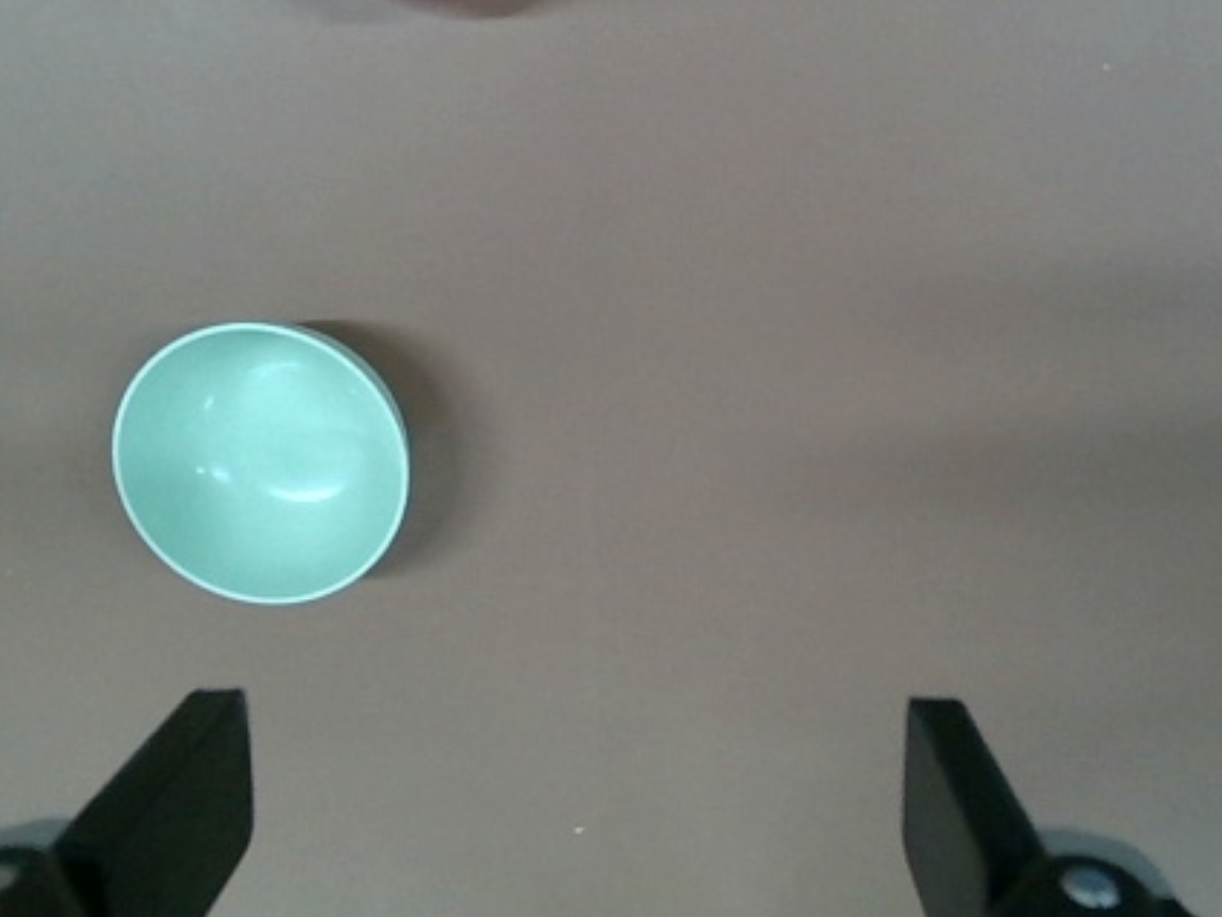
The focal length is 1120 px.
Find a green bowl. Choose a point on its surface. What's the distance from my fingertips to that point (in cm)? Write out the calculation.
Where the fingertips would meet: pixel (588, 722), depth ≈ 16.4 cm
Green bowl: pixel (260, 457), depth ≈ 55.4 cm
Forward = object depth − fingertip depth = 55.4 − 16.4 = 39.0 cm
Right of the fingertips ≈ -18.8 cm
Down from the fingertips ≈ 1.0 cm
Straight-line distance = √(forward² + right² + down²) = √(39.0² + (-18.8)² + 1.0²) = 43.3 cm
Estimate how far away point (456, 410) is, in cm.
55.2
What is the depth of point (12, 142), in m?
0.53
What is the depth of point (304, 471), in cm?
55.5
